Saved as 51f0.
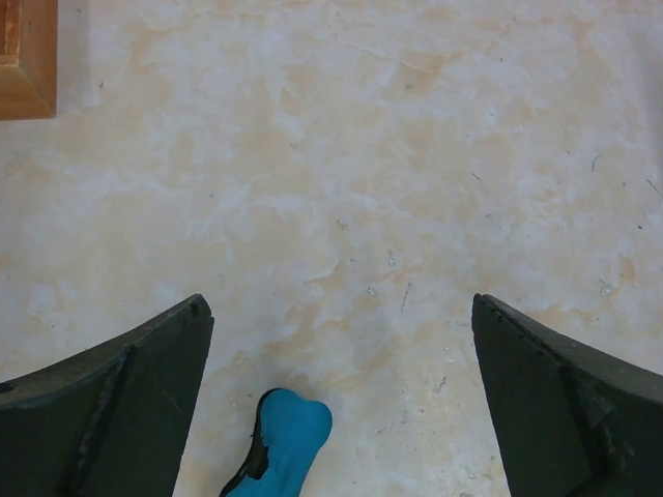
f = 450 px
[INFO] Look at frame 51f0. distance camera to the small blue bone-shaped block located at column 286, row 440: 8.7 in
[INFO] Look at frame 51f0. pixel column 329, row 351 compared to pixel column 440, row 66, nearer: Pixel column 329, row 351
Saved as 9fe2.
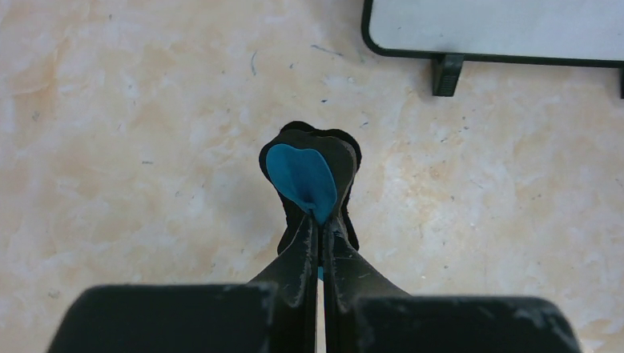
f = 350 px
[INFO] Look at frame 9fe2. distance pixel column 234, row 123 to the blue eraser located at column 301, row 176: 5.6 in
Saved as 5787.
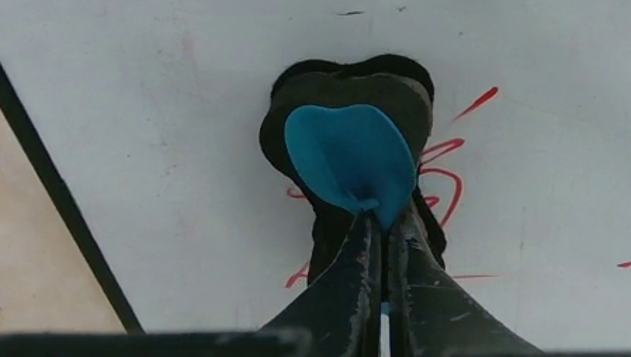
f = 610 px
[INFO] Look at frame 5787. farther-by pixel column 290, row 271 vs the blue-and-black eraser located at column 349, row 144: 2.2 in
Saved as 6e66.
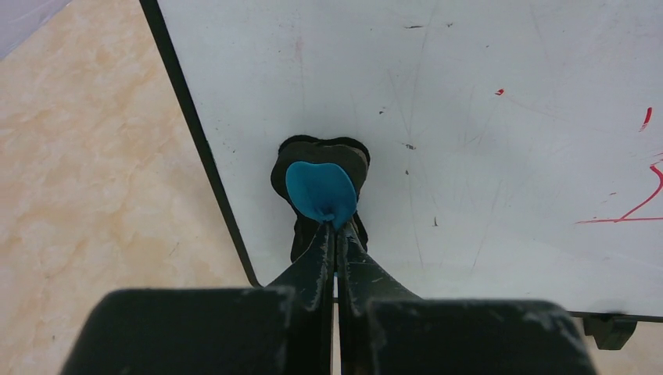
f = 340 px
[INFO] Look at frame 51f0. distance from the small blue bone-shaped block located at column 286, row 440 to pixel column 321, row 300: 3.2 in
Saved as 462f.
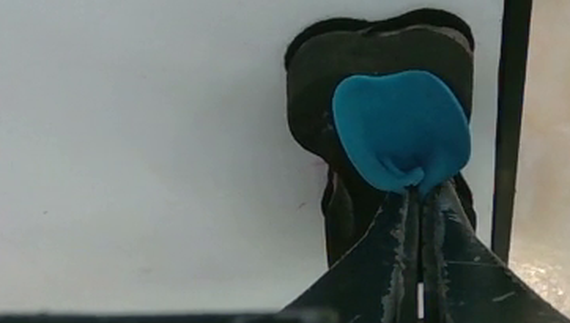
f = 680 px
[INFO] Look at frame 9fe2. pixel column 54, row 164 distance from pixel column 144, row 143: 2.4 in
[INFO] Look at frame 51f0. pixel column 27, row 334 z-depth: 9.4 in
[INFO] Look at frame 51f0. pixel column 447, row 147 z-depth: 12.5 in
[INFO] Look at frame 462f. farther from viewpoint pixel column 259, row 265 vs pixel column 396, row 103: Pixel column 259, row 265
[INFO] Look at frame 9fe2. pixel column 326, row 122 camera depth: 10.0 in
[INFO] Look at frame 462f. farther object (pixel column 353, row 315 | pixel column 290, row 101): Pixel column 290, row 101
